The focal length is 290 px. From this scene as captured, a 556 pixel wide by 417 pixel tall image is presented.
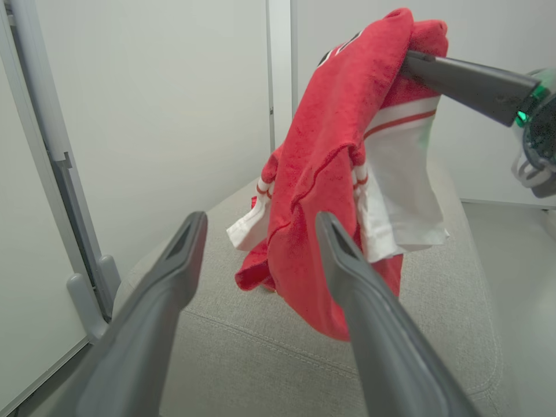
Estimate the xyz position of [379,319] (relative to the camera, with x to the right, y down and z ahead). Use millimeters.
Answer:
(23, 25, 65)

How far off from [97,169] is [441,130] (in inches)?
49.53

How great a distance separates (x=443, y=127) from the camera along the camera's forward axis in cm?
118.1

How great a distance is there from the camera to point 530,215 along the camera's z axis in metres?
1.23

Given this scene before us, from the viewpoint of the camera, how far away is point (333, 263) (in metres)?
0.08

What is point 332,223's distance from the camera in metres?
0.10

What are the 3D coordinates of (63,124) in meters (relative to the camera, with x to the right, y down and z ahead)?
(-0.434, -0.170, 0.545)

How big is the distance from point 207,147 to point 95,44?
1.533ft

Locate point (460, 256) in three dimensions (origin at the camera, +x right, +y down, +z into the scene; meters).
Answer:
(0.273, 0.071, 0.427)

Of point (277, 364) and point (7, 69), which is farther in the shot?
point (7, 69)

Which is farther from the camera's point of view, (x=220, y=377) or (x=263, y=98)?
(x=263, y=98)

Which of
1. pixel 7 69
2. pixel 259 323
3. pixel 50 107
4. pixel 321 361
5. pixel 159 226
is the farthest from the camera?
pixel 159 226

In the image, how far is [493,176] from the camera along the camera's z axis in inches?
47.49

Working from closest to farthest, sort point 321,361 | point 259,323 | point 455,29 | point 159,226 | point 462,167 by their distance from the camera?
point 321,361
point 259,323
point 159,226
point 455,29
point 462,167

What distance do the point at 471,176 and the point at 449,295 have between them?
3.643ft

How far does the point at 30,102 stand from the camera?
487 millimetres

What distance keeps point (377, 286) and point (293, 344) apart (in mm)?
280

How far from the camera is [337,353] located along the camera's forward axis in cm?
30.5

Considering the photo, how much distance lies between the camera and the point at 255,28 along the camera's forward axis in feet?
3.87

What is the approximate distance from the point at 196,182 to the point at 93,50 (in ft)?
1.58

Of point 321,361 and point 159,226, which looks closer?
point 321,361

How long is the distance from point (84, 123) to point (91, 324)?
46.8 centimetres

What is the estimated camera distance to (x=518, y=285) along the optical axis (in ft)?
2.73
